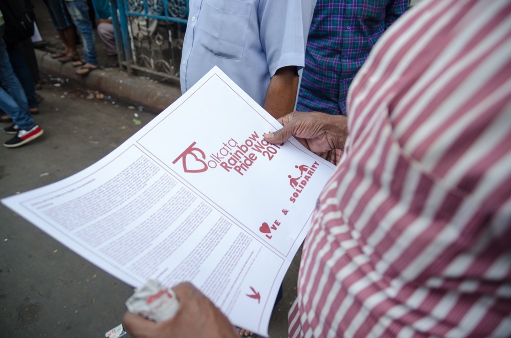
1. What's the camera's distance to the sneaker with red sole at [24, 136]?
I'd estimate 229.3 cm.
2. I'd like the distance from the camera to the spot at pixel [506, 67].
About 60.2 cm from the camera.
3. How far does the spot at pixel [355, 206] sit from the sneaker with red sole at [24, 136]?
Around 232.5 cm, point to point.
